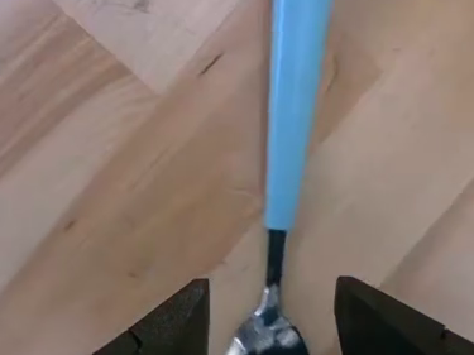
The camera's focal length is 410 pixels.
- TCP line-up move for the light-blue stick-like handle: 0 cm to the right; 6 cm up
